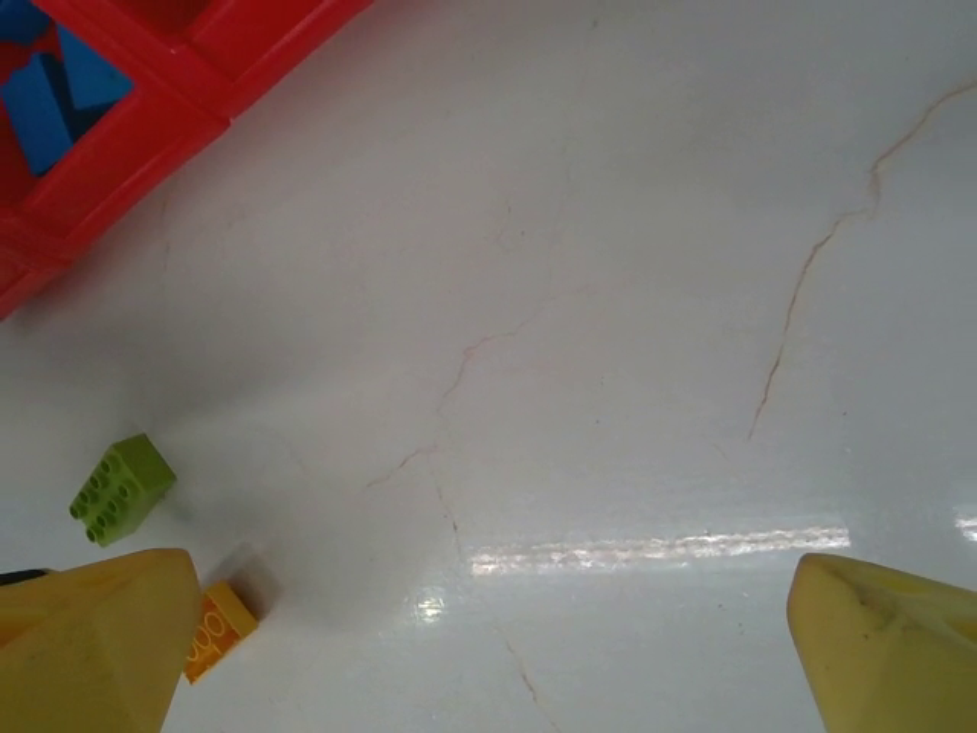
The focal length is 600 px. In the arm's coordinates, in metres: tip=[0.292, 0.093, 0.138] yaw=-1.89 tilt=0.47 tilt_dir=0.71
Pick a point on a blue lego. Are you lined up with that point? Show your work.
Blue lego: at (96, 84)
Spot straight below the gripper: (639, 389)
Error right in the picture ≈ -0.207 m
Error up in the picture ≈ 0.108 m
Picture right, in the arm's axes = (cos(yaw), sin(yaw)) = (cos(-1.89), sin(-1.89)) = (-0.314, -0.949)
Picture up, in the arm's axes = (-sin(yaw), cos(yaw)) = (0.949, -0.314)
Move = error right * picture right + error up * picture up = -0.207 * (-0.314, -0.949) + 0.108 * (0.949, -0.314) = (0.167, 0.163) m
Target = tip + move = (0.292, 0.093) + (0.167, 0.163) = (0.459, 0.256) m
Distance to move = sqrt(0.167^2 + 0.163^2) = 0.233 m
Lined up (within 0.02 m)? 0.233 >= 0.02, so no
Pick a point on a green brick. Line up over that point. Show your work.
Green brick: at (130, 480)
Spot straight below the gripper: (639, 389)
Error right in the picture ≈ -0.250 m
Error up in the picture ≈ -0.072 m
Picture right, in the arm's axes = (cos(yaw), sin(yaw)) = (cos(-1.89), sin(-1.89)) = (-0.314, -0.949)
Picture up, in the arm's axes = (-sin(yaw), cos(yaw)) = (0.949, -0.314)
Move = error right * picture right + error up * picture up = -0.250 * (-0.314, -0.949) + (-0.072) * (0.949, -0.314) = (0.010, 0.260) m
Target = tip + move = (0.292, 0.093) + (0.010, 0.260) = (0.302, 0.353) m
Distance to move = sqrt(0.010^2 + 0.260^2) = 0.260 m
Lined up before the move (within 0.02 m)? 0.260 >= 0.02, so no
